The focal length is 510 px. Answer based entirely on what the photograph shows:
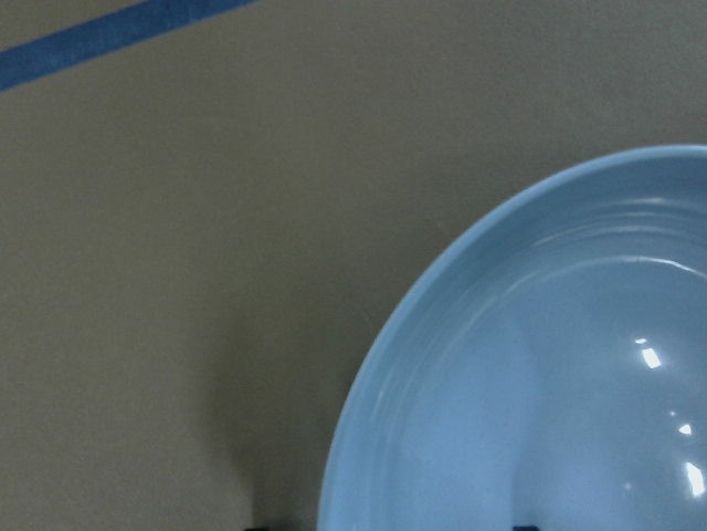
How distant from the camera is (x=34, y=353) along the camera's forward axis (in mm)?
140

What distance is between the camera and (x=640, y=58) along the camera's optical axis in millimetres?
163

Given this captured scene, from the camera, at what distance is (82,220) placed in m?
0.140

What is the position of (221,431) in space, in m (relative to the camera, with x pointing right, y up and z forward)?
(-0.038, -0.047, 0.148)

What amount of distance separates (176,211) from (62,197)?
0.030 meters

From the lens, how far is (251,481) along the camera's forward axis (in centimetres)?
15.0

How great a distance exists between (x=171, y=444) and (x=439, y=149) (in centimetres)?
11.6

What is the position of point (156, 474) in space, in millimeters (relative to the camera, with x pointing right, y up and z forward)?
(-56, -58, 146)

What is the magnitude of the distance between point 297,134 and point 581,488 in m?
0.137

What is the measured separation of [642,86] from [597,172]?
0.146 feet

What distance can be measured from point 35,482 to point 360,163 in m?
0.128

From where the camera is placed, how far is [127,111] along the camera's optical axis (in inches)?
5.55

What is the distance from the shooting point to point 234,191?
146mm

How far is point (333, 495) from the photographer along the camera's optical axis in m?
0.143

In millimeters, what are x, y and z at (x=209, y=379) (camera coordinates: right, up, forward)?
(-41, -32, 147)

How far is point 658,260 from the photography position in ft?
0.512

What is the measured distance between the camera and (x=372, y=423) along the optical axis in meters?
0.146

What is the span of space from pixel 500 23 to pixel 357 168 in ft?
0.205
